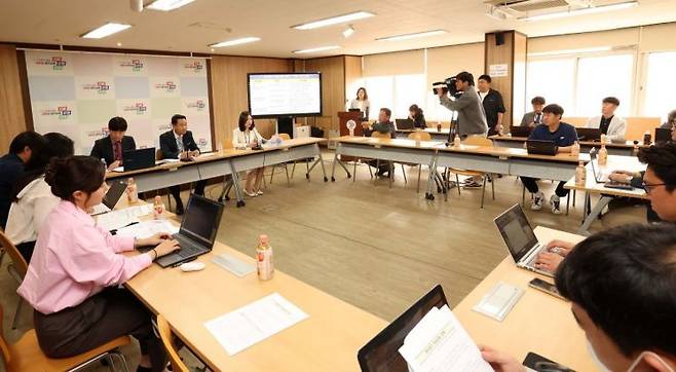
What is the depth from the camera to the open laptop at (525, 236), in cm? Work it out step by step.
Opposite edges: (510, 207), (551, 276)
Real span across the view: about 39.3 cm
Apparent span = sqrt((551 - 510)^2 + (276 - 207)^2) = 80 px
Focal length: about 410 px
Depth = focal length * real span / apparent span = 410 * 39.3 / 80 = 201.4 cm
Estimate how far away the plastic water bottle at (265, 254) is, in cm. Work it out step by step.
Opposite edges: (263, 234), (265, 280)
Real span across the view: about 21.4 cm
Apparent span = sqrt((265 - 263)^2 + (280 - 234)^2) = 46 px
Depth = focal length * real span / apparent span = 410 * 21.4 / 46 = 190.7 cm
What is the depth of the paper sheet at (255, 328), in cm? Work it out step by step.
Opposite edges: (216, 340), (292, 302)
Real span across the view: about 32.5 cm
Apparent span = sqrt((292 - 216)^2 + (340 - 302)^2) = 85 px
Depth = focal length * real span / apparent span = 410 * 32.5 / 85 = 156.8 cm
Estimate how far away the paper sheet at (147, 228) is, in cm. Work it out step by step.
Opposite edges: (115, 233), (178, 226)
Real span across the view: about 40.4 cm
Apparent span = sqrt((178 - 115)^2 + (233 - 226)^2) = 63 px
Depth = focal length * real span / apparent span = 410 * 40.4 / 63 = 262.9 cm
